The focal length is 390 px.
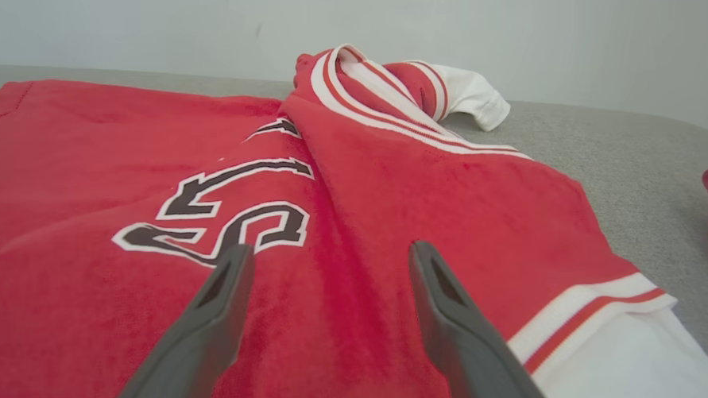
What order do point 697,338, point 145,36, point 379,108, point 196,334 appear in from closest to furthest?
point 196,334 < point 697,338 < point 379,108 < point 145,36

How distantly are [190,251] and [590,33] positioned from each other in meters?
0.513

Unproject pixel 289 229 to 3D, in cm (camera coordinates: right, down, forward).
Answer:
(-2.4, 1.1, 14.7)

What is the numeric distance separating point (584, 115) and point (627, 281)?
22.6 centimetres

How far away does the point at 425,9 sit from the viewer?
1.537ft

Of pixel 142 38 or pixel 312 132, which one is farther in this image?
pixel 142 38

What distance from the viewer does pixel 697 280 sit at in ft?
0.568

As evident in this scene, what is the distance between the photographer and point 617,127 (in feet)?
1.040

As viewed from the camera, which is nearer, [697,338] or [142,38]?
[697,338]

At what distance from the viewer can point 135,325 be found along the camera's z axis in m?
0.112

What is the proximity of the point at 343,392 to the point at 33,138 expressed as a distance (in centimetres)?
21.9

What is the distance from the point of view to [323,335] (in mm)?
119

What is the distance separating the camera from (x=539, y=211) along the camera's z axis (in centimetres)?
16.5

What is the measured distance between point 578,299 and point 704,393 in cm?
5.5

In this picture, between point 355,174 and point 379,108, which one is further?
point 379,108

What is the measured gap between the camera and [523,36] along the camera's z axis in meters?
0.475

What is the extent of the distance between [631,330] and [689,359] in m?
0.026

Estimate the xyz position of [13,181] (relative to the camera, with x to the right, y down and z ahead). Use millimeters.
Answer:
(-161, -9, 178)

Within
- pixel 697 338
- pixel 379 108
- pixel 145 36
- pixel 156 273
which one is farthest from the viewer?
pixel 145 36

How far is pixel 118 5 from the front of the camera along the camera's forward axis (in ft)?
1.567

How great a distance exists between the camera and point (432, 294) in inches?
3.50

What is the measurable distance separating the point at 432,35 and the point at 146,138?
1.212 ft

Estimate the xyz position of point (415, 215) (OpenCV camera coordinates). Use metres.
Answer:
(0.025, 0.007, 0.161)
